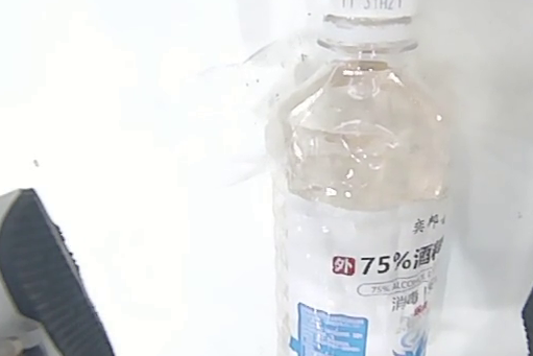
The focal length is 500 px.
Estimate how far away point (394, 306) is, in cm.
17.6
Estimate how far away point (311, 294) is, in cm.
17.8
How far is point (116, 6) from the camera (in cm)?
19.8
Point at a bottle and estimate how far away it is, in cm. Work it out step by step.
Position in the image: (360, 144)
Edges: (274, 203), (446, 197)
Size in the image = sqrt((446 - 274)**2 + (203 - 197)**2) = 172 px
Actual size ~ 5.8 cm
Distance = focal length * actual size / size in the image = 500 * 5.8 / 172 = 16.9 cm
